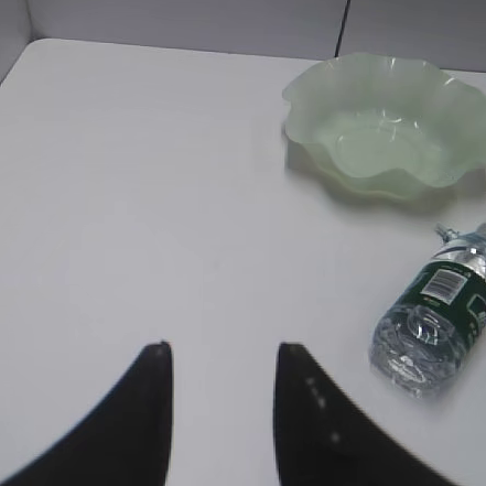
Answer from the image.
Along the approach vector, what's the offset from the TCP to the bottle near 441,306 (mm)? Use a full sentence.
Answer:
The gripper's remaining advance to be level with the bottle near 441,306 is 229 mm.
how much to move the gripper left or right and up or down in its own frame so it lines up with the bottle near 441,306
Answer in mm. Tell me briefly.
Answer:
You'd move 151 mm to the right and 101 mm down.
